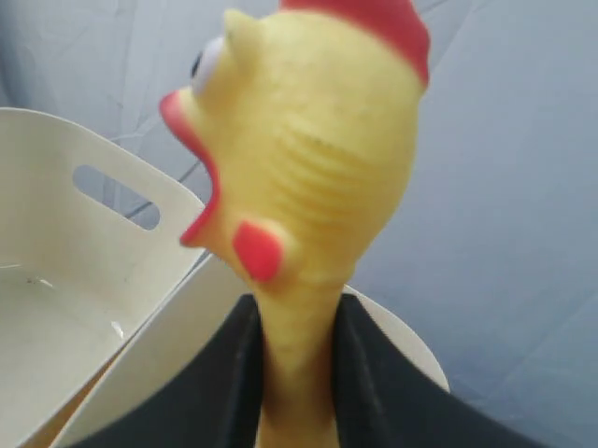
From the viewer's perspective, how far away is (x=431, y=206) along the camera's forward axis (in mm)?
452

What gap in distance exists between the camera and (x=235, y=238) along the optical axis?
9.5cm

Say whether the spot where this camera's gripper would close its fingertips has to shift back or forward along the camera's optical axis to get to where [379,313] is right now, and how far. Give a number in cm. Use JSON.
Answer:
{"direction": "forward", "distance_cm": 21.3}

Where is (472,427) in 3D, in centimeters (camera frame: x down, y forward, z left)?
(3.0, 6.1, -2.3)

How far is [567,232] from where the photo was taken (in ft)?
1.41

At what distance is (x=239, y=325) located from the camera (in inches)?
3.73

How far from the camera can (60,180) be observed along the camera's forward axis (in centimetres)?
35.4

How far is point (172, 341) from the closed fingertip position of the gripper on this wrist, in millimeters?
165

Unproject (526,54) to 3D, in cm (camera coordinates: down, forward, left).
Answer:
(-12.1, 37.6, -18.5)

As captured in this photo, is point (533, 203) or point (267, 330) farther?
point (533, 203)

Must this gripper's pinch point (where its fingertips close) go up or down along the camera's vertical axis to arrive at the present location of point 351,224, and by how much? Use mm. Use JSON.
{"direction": "up", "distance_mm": 28}

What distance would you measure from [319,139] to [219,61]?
0.02 metres

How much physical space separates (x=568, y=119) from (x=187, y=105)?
0.39 m

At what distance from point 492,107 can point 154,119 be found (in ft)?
1.10

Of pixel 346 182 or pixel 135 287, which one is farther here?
pixel 135 287

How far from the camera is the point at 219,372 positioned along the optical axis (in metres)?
0.08

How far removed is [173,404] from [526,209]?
16.84 inches

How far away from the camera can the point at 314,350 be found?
0.285ft

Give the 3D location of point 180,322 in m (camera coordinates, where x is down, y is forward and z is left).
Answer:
(0.069, 0.267, 0.067)

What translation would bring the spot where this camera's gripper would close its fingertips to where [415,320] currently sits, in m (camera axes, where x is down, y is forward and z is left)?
(0.098, 0.393, -0.132)

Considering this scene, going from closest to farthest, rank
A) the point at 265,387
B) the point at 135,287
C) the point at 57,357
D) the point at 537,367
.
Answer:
the point at 265,387 < the point at 57,357 < the point at 135,287 < the point at 537,367

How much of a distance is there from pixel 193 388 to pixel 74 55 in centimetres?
51.7

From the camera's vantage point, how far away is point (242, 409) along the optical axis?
68mm

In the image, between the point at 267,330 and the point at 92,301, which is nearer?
the point at 267,330

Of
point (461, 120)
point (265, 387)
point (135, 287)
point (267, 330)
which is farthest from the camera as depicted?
point (461, 120)

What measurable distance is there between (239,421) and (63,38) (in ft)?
1.76

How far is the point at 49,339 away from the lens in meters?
0.34
